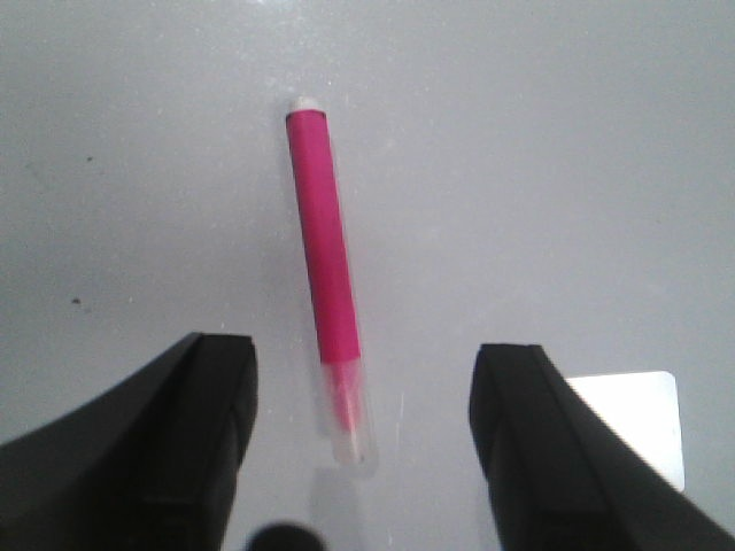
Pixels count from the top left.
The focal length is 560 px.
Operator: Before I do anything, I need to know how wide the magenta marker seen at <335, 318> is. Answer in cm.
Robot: 1.5 centimetres
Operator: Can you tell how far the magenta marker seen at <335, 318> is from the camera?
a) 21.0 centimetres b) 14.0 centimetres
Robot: a
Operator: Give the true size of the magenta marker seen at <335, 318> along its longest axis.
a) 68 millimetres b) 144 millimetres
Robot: b
